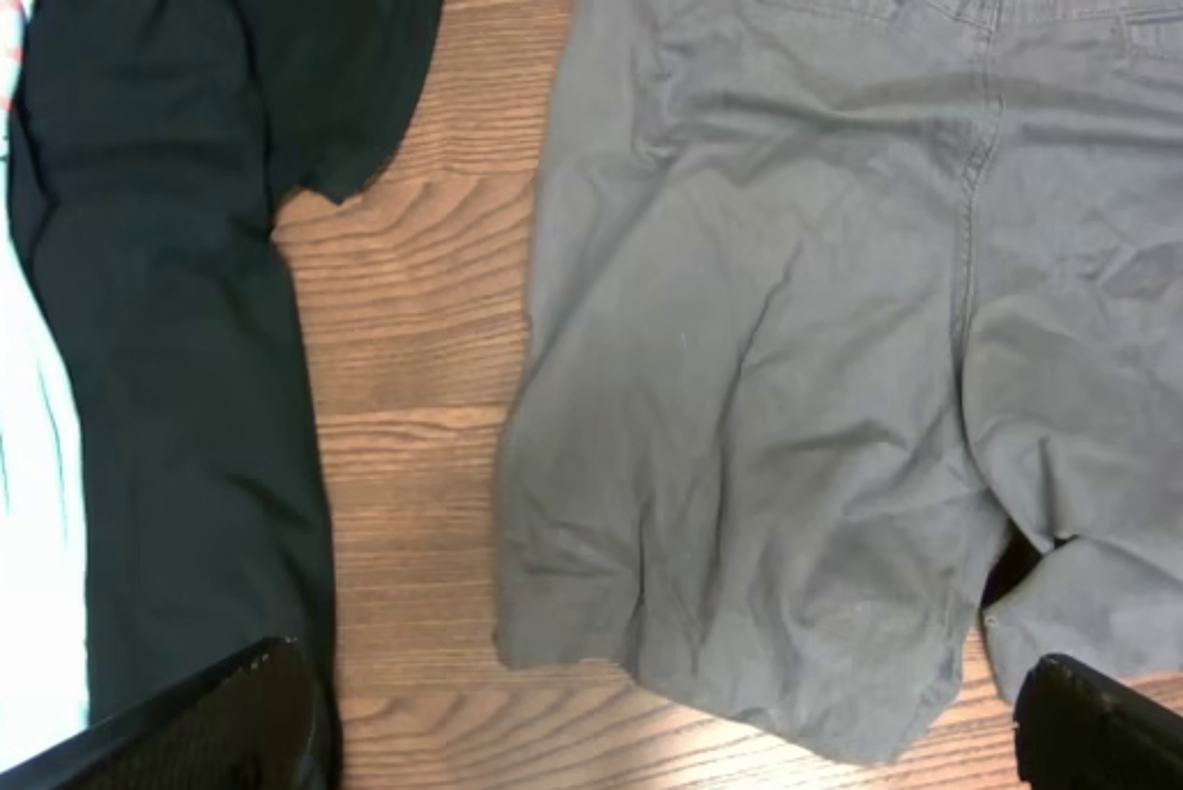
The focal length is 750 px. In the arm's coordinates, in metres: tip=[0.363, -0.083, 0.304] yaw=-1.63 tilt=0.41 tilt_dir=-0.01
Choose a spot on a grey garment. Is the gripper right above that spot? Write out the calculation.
Grey garment: pixel (967, 272)
Spot straight below the gripper: (681, 453)
Error right in the picture: about 0.153 m
Error up in the picture: about 0.097 m
Picture right, in the arm's axes = (cos(yaw), sin(yaw)) = (cos(-1.63), sin(-1.63)) = (-0.059, -0.998)
Picture up, in the arm's axes = (-sin(yaw), cos(yaw)) = (0.998, -0.059)
Move = error right * picture right + error up * picture up = 0.153 * (-0.059, -0.998) + 0.097 * (0.998, -0.059) = (0.088, -0.158) m
Goal = tip + move = (0.363, -0.083) + (0.088, -0.158) = (0.451, -0.241) m
Length of the move = sqrt(0.088^2 + (-0.158)^2) = 0.181 m
Lined up (within 0.02 m)? 0.181 >= 0.02, so no
